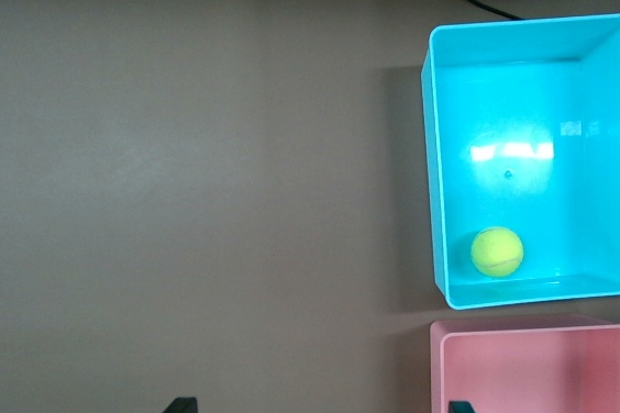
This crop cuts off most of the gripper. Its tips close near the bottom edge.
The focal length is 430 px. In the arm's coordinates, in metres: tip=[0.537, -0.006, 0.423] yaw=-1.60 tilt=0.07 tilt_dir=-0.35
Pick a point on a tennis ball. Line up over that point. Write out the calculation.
Tennis ball: pixel (497, 247)
Spot straight below the gripper: (337, 282)
Offset right in the picture: about 0.204 m
Offset up in the picture: about 0.048 m
Picture right, in the arm's axes = (cos(yaw), sin(yaw)) = (cos(-1.60), sin(-1.60)) = (-0.029, -1.000)
Picture up, in the arm's axes = (-sin(yaw), cos(yaw)) = (1.000, -0.029)
Move = offset right * picture right + offset up * picture up = 0.204 * (-0.029, -1.000) + 0.048 * (1.000, -0.029) = (0.042, -0.205) m
Goal = tip + move = (0.537, -0.006) + (0.042, -0.205) = (0.579, -0.211) m
Distance to move = sqrt(0.042^2 + (-0.205)^2) = 0.209 m
Lined up before the move (within 0.02 m)? 0.209 >= 0.02, so no
